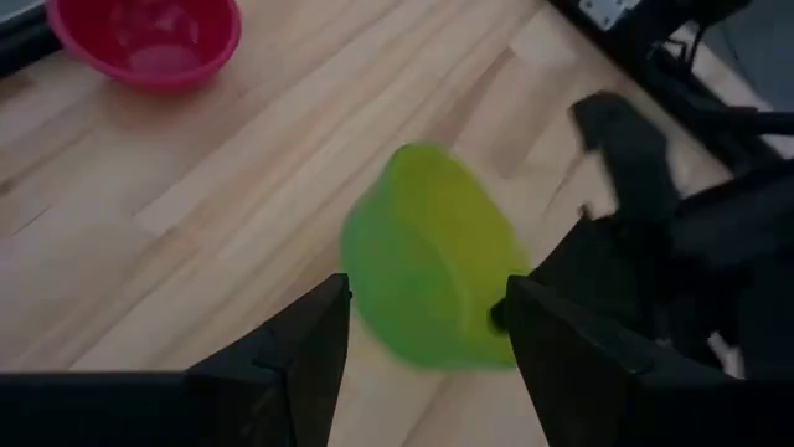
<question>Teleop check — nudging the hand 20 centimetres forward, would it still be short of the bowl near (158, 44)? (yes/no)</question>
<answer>Yes</answer>
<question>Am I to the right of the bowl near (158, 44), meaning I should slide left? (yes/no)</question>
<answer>Yes</answer>
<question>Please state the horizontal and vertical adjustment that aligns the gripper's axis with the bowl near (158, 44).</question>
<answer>Left 20.1 centimetres, up 8.4 centimetres</answer>
